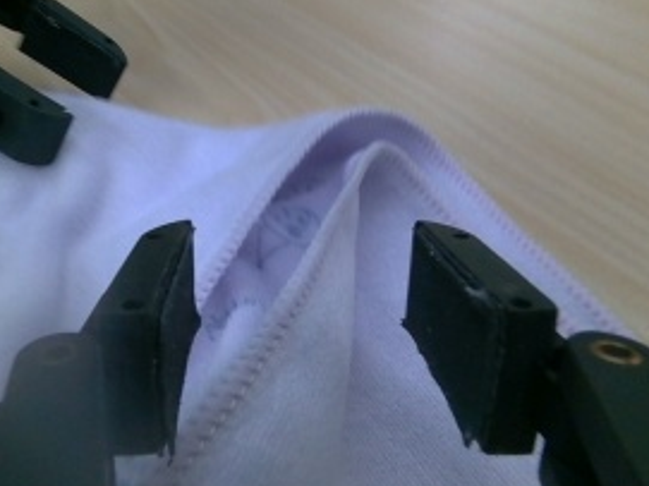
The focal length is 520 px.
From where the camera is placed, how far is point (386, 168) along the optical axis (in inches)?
6.69

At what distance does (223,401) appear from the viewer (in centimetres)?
10.3

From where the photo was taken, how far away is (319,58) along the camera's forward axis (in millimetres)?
228

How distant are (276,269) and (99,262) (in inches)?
2.52

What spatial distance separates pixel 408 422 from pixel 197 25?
0.21 meters

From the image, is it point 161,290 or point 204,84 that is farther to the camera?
point 204,84

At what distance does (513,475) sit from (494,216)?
8.3 centimetres

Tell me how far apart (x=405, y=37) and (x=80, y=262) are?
6.47 inches

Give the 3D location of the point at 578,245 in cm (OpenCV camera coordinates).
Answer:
(7.8, 0.1, 17.2)

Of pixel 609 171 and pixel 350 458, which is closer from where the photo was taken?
pixel 350 458

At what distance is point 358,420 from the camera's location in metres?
0.13

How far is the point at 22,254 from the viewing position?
17.5 centimetres

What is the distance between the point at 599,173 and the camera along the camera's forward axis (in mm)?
185

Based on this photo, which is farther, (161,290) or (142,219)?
(142,219)

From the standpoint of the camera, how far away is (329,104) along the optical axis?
0.21 m

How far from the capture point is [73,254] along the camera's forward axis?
17.8cm

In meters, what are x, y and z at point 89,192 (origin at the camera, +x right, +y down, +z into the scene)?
(-0.092, -0.020, 0.194)
